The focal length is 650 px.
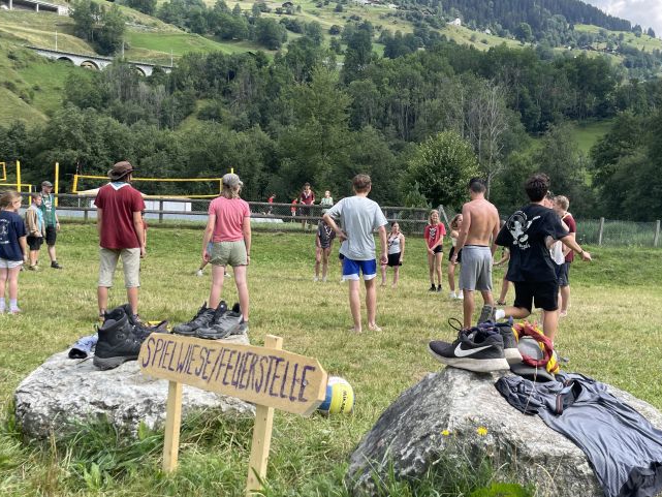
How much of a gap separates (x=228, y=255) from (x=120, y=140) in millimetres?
71916

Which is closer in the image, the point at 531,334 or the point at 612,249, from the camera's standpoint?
the point at 531,334

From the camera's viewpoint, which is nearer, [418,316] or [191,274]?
[418,316]

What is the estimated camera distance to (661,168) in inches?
2012

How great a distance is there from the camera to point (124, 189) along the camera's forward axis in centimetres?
714

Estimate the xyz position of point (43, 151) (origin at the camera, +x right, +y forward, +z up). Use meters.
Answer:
(-31.08, 68.71, 10.51)

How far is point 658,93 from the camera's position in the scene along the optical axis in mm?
54316

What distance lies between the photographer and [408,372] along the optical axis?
5957mm

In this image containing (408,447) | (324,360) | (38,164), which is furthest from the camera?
(38,164)

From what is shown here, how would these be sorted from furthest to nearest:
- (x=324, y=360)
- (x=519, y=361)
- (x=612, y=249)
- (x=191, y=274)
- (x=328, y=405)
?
(x=612, y=249)
(x=191, y=274)
(x=324, y=360)
(x=328, y=405)
(x=519, y=361)

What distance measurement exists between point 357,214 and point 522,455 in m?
4.99

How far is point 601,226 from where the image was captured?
88.0 feet

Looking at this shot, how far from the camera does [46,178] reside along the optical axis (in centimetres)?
6983

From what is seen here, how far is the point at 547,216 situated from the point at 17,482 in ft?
16.3

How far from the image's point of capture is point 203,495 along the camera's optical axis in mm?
3242

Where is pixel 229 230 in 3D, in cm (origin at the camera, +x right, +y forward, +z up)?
(-117, 744, 20)

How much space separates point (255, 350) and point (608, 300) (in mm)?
12390

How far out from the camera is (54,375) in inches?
163

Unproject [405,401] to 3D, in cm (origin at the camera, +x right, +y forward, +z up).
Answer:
(42, 369, -87)

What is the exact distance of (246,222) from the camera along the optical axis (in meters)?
7.54

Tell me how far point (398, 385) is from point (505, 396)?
6.74 ft

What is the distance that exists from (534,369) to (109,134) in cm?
7614
